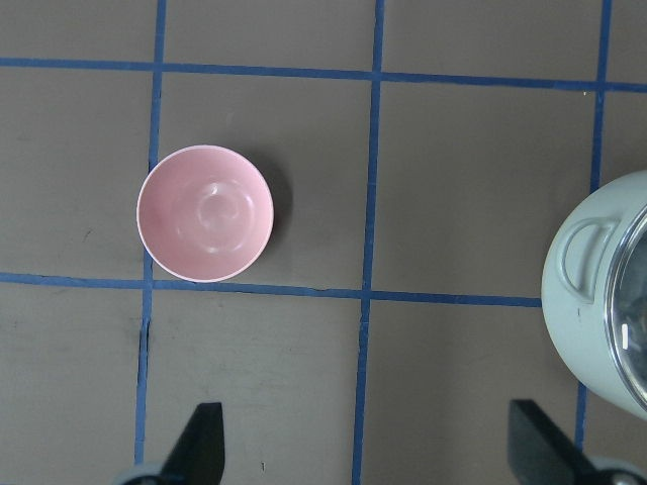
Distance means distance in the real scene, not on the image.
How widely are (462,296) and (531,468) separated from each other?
392 mm

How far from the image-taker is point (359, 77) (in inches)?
20.12

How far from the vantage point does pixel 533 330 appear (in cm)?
51.0

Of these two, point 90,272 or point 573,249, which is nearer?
point 573,249

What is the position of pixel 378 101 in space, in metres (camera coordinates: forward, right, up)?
(0.511, 0.055, 0.153)

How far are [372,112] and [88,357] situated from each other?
1.362ft

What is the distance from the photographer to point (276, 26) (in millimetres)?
512

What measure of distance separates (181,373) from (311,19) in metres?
0.41

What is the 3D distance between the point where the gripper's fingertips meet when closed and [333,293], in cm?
35.3

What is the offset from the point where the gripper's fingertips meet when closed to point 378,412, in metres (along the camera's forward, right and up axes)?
(0.353, 0.044, -0.130)

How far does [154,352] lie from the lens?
518 mm

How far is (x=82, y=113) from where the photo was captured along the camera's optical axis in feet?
1.70

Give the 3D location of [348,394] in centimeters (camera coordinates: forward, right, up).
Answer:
(51.4, 2.2, -16.8)

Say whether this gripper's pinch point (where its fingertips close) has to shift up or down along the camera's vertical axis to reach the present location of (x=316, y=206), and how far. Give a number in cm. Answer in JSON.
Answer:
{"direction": "up", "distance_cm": 9.7}

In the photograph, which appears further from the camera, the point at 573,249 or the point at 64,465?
the point at 64,465

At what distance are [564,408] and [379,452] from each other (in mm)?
208

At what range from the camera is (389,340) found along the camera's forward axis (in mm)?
513

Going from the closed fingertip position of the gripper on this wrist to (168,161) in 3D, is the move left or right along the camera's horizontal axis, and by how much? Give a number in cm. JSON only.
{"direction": "left", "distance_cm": 17.0}

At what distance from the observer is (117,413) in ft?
1.71

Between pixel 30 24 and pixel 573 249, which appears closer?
pixel 573 249

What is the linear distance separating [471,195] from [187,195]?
30.8cm

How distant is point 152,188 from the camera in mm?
468

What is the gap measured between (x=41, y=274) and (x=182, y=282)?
0.16 metres

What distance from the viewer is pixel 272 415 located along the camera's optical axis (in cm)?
51.6

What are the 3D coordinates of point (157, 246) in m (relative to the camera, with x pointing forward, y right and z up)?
(0.468, -0.171, -0.004)
